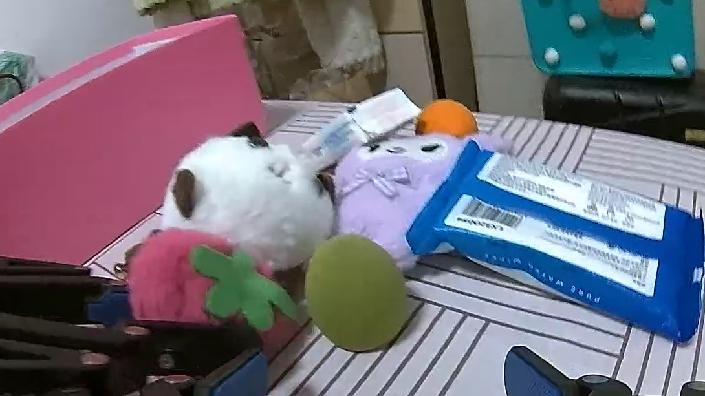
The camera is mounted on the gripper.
Moving sideways at a steady speed, the blue wipes pack would exit the picture slowest by heading which way, left or right?
Answer:
Left
If the blue wipes pack is towed to the left on screen, is it being pulled toward the purple plush?
Answer:
Yes
Advising a photographer using on-camera flash on two matching objects: which risks being overexposed, the orange ball or the blue wipes pack?
Answer:
The blue wipes pack
When rendering a z-buffer whose values increase with distance from the camera, which has the smaller value, the orange ball or the blue wipes pack?
Answer:
The blue wipes pack
